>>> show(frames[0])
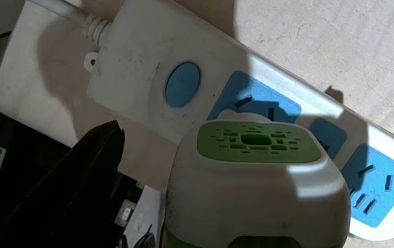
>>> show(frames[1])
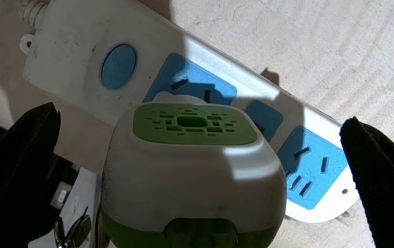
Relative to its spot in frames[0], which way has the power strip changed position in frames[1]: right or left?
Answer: left
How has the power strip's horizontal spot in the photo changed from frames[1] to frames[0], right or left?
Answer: right
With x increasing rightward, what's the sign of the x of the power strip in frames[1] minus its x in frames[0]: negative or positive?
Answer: negative
